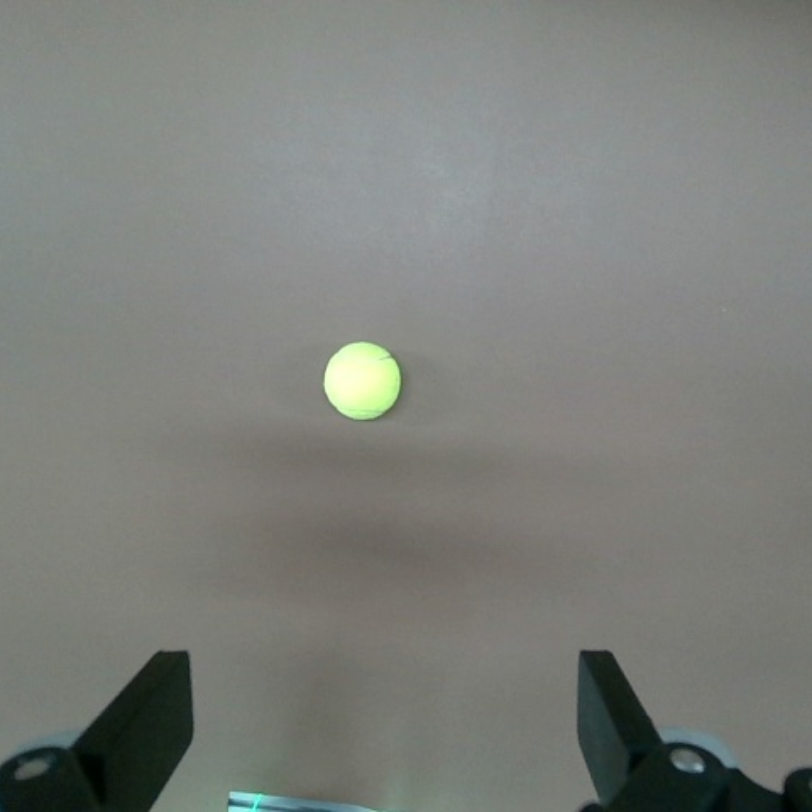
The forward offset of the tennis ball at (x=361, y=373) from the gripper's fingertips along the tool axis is 391 millimeters.
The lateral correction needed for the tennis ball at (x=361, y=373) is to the left.
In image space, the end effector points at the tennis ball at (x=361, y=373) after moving up.
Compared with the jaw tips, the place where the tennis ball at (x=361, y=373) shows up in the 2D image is higher.
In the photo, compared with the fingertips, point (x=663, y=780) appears lower.
